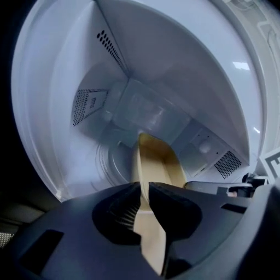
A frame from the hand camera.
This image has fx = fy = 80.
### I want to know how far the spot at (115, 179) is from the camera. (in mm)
149 mm

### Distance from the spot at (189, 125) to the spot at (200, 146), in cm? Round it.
11 cm

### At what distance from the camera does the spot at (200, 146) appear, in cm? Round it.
23 cm

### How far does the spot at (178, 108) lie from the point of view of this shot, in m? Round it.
0.28 m

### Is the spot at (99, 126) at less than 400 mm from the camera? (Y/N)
Y

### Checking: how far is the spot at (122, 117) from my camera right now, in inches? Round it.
12 in

